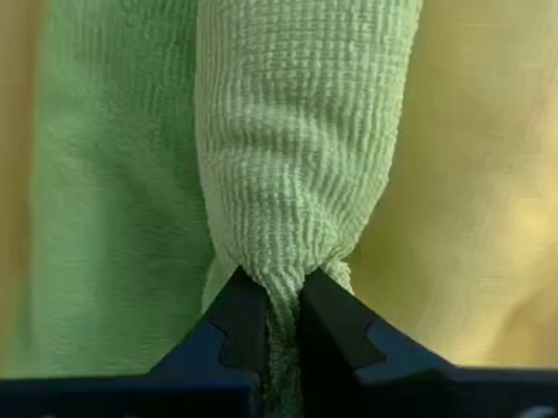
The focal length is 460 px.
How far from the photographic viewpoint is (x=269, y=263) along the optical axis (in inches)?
3.70

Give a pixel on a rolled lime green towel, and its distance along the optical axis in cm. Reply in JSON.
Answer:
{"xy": [299, 92], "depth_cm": 9.7}

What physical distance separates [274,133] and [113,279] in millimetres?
71

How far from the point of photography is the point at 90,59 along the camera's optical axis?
123 millimetres

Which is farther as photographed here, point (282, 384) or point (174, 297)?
point (174, 297)

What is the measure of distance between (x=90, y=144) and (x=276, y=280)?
0.072 meters

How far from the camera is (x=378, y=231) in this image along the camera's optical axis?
14.5 cm

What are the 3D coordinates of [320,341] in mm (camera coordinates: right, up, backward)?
(6, -21, -73)

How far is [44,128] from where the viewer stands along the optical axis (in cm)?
12.9

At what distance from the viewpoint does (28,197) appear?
15.7cm

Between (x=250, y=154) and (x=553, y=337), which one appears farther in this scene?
(x=553, y=337)

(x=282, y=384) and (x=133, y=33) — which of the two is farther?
(x=133, y=33)

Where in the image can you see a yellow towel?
[523,159]

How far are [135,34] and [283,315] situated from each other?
8.6 centimetres

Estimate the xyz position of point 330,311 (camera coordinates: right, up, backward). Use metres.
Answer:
(0.008, -0.017, -0.079)

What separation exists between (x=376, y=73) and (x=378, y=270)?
68 mm

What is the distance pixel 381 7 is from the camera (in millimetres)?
98

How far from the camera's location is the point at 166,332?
138 mm

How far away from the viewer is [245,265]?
95mm
